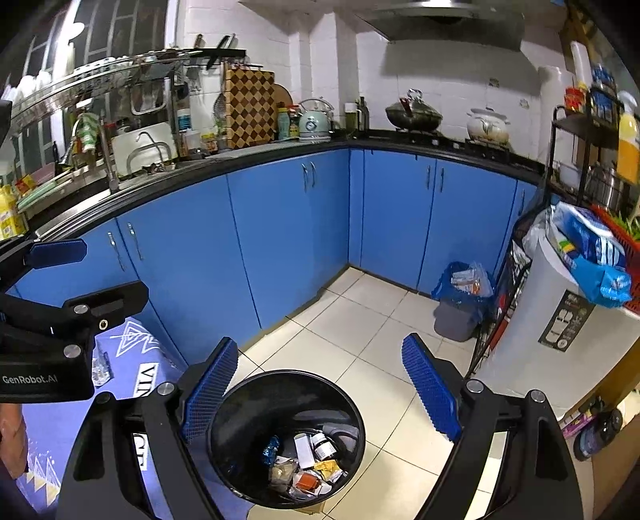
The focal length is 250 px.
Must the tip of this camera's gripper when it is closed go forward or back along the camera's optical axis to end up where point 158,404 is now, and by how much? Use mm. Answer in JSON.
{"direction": "back", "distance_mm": 71}

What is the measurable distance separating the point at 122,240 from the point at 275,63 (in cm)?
140.5

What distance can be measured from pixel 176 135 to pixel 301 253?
2.699 ft

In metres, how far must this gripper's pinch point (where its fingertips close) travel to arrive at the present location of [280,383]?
0.282

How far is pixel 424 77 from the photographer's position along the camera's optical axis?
3.551 ft

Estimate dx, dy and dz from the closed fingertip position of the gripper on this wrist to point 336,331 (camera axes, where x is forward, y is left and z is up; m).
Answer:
(0.985, -0.076, -0.241)

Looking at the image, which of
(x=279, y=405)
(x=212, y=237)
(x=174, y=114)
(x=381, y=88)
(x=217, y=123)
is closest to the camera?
(x=279, y=405)

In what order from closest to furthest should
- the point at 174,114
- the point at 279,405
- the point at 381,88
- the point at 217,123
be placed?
the point at 279,405 → the point at 174,114 → the point at 217,123 → the point at 381,88

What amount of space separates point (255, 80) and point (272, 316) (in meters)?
1.172

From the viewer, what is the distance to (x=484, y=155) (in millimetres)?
917

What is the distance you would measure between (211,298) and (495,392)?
92.2 centimetres

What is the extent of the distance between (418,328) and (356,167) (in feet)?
2.816

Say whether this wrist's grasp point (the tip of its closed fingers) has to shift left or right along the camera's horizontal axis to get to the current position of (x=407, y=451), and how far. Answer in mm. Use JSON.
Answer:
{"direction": "right", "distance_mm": 290}

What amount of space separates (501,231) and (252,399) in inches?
43.02

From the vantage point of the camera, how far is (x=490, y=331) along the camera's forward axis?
35.57 inches

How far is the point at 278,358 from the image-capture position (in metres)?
0.991

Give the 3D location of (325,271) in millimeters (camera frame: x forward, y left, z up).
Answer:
(1312, -29, 2)

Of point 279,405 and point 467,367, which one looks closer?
point 279,405

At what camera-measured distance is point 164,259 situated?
610 mm

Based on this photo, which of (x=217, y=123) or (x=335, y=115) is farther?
(x=335, y=115)

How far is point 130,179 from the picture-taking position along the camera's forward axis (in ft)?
2.460

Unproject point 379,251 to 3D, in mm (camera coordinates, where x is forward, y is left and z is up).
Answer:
(1337, -332, 111)

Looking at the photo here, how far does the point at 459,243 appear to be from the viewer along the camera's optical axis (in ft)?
3.293

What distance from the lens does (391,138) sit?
1294mm

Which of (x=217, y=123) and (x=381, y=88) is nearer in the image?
(x=217, y=123)

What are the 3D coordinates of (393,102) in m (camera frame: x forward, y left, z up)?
(1.297, -0.488, 1.128)

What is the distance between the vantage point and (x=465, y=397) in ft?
0.214
